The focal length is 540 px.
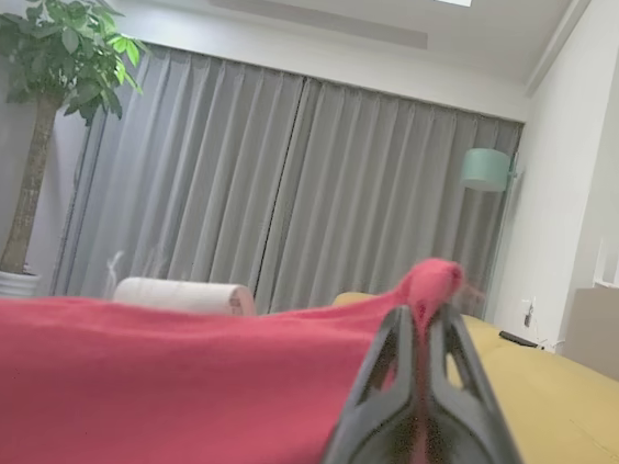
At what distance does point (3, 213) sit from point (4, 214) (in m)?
0.017

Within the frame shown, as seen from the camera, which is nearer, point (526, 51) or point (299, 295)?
point (526, 51)

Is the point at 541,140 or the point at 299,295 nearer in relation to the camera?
the point at 541,140

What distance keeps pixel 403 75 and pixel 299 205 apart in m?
1.129

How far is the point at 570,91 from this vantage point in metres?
2.331

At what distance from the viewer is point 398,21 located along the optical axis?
11.031ft

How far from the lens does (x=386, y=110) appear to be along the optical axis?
12.385ft

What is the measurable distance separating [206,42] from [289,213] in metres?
1.293

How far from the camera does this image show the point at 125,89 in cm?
362.8

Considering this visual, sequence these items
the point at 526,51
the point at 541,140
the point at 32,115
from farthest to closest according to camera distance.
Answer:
1. the point at 32,115
2. the point at 526,51
3. the point at 541,140

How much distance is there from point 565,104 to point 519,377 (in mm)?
1783

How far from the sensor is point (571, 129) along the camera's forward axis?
6.925 ft

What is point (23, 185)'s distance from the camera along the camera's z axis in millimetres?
3411

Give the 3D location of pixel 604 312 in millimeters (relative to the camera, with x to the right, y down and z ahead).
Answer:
(795, 214, 1342)

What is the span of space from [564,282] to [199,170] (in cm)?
282.8

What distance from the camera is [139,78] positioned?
4.122m

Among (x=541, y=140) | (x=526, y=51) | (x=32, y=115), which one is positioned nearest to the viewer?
(x=541, y=140)

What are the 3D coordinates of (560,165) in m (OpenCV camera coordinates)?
(1.057, -0.293, 2.175)

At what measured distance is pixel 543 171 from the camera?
248.6 centimetres

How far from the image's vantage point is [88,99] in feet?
11.031

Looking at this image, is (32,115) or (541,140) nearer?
(541,140)

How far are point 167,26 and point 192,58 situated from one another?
0.850 feet

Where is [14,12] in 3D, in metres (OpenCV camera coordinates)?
(-1.578, -1.188, 3.369)
